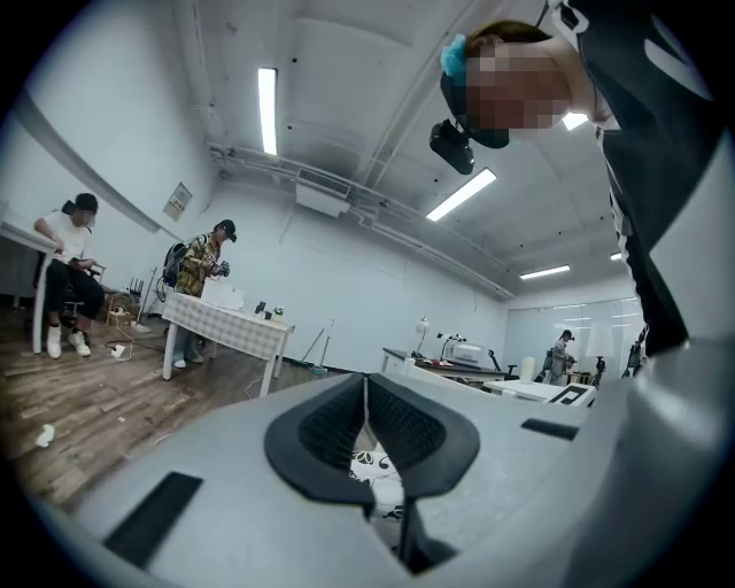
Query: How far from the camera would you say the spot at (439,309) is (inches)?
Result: Maybe 156.2 in.
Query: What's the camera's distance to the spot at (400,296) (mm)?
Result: The camera is 3675 mm from the spot at (400,296).
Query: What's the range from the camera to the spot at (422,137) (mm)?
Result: Depth: 1951 mm.
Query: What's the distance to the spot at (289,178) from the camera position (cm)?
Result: It's about 261.2 cm away.
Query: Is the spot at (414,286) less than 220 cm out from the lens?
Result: nope
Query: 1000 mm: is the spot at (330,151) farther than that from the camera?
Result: yep
